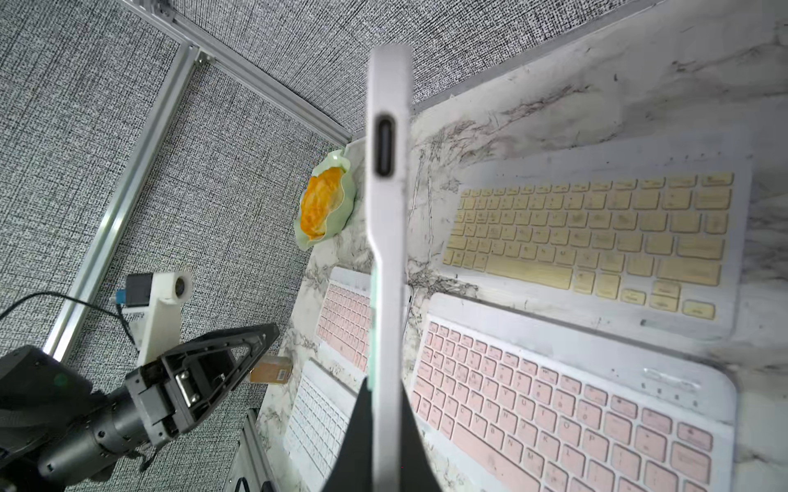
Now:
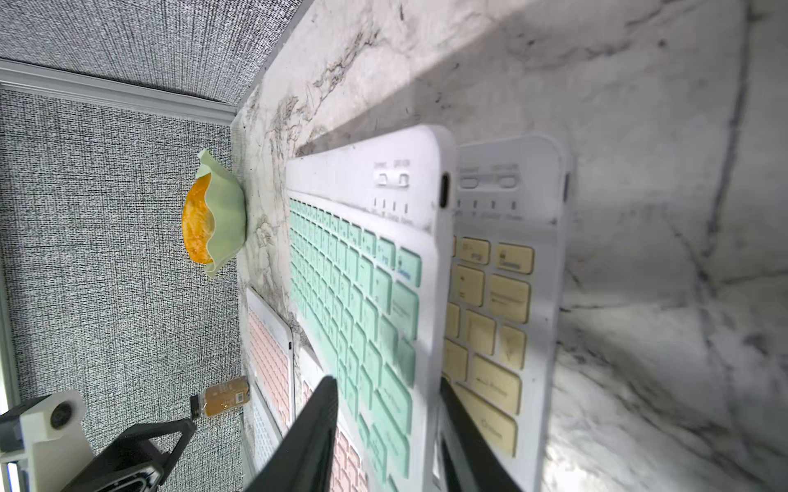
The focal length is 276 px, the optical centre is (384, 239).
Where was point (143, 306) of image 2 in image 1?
[221, 261]
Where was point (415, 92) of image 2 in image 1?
[624, 113]
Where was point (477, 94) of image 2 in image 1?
[682, 112]
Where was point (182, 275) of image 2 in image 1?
[260, 248]
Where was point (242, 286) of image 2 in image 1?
[317, 271]
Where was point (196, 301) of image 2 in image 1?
[260, 276]
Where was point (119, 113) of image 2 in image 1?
[273, 108]
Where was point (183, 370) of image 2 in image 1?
hidden
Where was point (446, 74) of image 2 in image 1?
[655, 104]
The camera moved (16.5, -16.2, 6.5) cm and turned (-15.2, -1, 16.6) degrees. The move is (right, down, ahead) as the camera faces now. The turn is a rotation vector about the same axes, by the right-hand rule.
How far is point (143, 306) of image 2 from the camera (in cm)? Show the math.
In image 1: (221, 261)
Lens distortion: small
Without the rotation = (221, 261) rotated by (15.2, 1, -16.6) degrees = (231, 233)
Disparity in x = 231 − 143 = 88 px
Pixels from centre = 231 − 384 = -153 px
Depth = (focal length × move right − pixels from centre × move ahead) / disparity = (276 × 16.5 − (-153) × 6.5) / 88 = (4554 − (-994.5)) / 88 = 5548.5 / 88 = 63.1 cm
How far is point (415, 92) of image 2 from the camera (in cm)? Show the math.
In image 1: (624, 113)
Lens distortion: small, but non-square pixels can throw off triangulation
Estimated depth ≈ 14.5 cm
